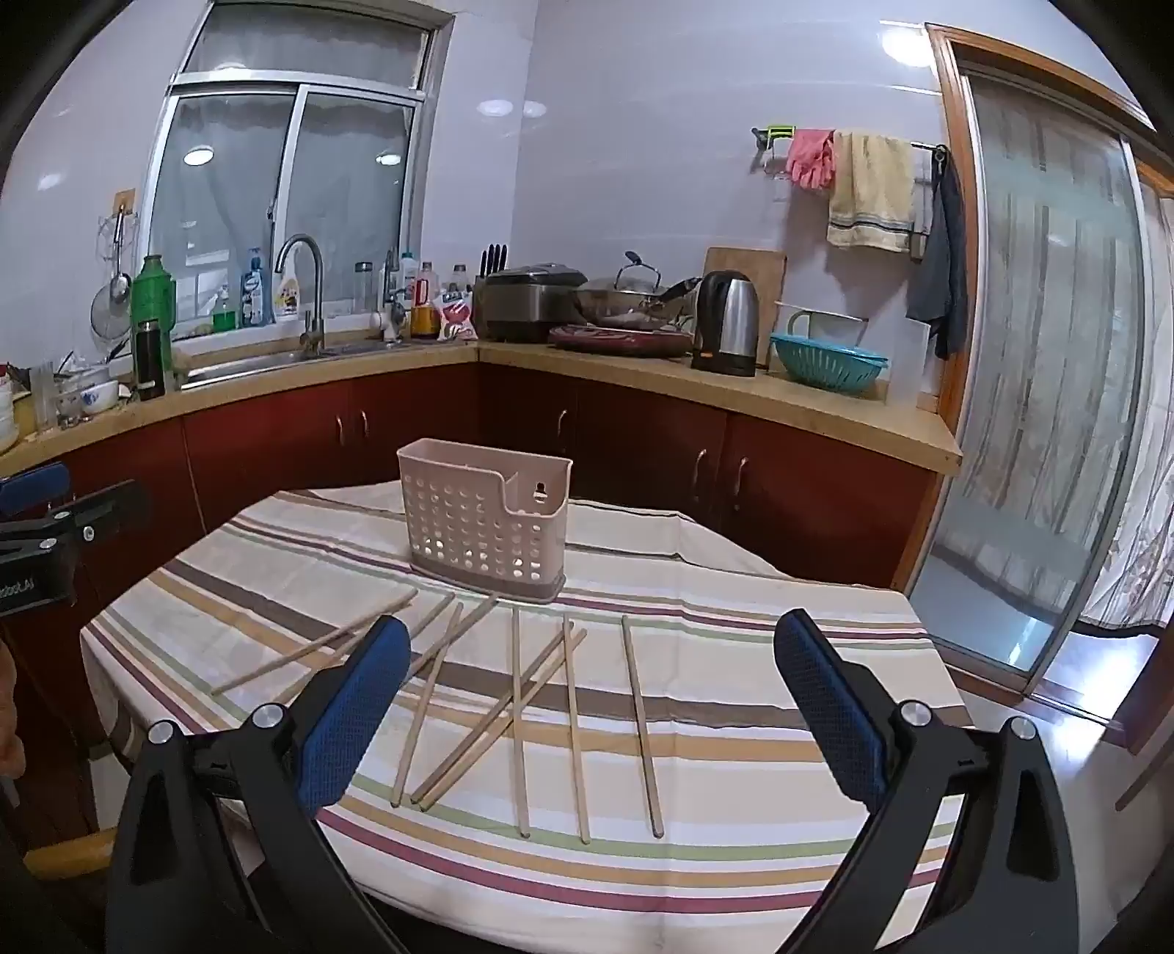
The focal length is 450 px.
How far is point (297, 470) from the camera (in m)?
0.852
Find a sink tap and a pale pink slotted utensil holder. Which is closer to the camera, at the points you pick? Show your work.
Sink tap: pixel (315, 332), depth ≈ 113.8 cm
Pale pink slotted utensil holder: pixel (486, 511), depth ≈ 44.1 cm
Depths: 44.1 < 113.8
Answer: pale pink slotted utensil holder
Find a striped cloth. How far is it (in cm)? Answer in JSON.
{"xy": [760, 826], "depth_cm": 23.7}
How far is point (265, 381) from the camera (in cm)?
72.9
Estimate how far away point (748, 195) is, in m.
1.078
